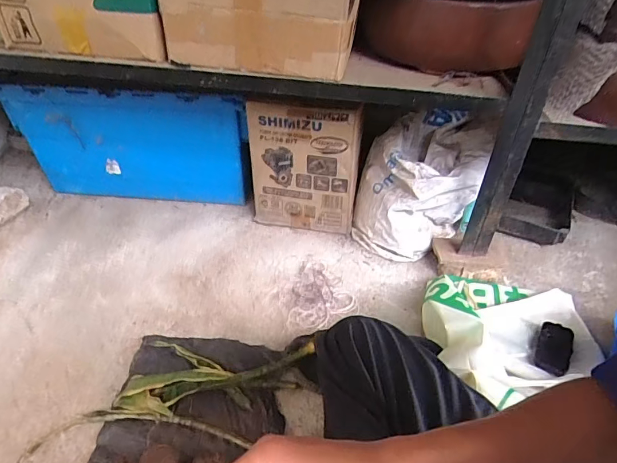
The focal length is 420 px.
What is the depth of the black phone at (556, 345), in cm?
71.5
